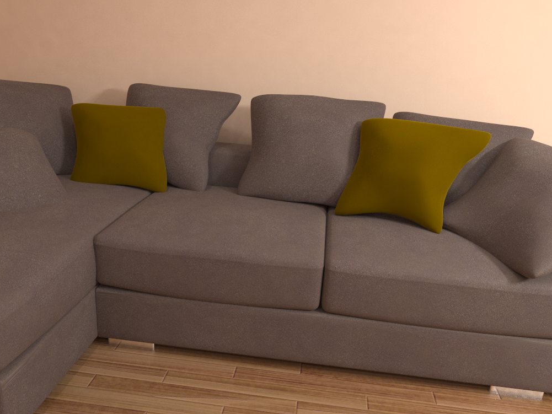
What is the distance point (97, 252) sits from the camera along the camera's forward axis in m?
2.11

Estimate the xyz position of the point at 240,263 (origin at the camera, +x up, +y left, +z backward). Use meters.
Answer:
(-0.23, 0.15, -2.03)

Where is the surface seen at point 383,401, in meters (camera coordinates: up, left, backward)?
(-0.81, -0.45, -2.03)

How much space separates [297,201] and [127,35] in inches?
65.1

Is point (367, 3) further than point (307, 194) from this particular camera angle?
Yes

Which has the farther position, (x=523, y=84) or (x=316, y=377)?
(x=523, y=84)

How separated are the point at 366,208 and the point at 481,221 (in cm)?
54

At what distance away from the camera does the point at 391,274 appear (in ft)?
6.48

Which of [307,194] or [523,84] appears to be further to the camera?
[523,84]

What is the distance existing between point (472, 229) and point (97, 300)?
1.72 m

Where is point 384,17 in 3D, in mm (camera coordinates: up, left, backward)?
(1171, -671, -3021)

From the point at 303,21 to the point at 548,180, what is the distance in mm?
1764

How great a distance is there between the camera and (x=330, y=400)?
201cm

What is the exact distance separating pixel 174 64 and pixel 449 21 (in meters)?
1.77

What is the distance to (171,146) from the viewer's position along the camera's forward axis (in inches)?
110

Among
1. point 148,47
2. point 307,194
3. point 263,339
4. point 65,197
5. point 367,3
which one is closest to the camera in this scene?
point 263,339

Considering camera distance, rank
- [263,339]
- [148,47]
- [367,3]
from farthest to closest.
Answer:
[148,47], [367,3], [263,339]

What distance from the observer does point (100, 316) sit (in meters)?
2.20

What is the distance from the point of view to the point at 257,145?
9.07 feet

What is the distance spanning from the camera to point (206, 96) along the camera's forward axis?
9.65 ft

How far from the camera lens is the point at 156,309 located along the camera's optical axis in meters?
2.16

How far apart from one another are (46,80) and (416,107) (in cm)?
252

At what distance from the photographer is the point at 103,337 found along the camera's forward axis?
2.33 metres
